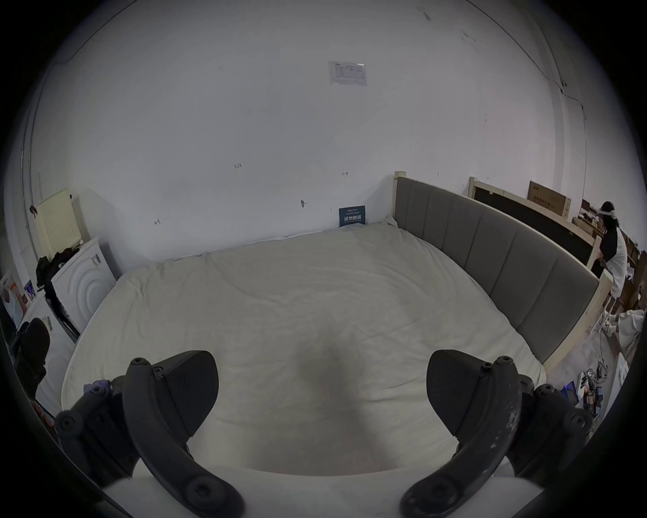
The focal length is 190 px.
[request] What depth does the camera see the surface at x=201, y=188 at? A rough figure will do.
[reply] 92 cm
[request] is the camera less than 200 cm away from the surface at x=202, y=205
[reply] yep
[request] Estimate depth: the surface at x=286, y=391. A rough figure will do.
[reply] 38 cm
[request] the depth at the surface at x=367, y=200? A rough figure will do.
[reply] 119 cm
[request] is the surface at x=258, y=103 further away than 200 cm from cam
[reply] nope
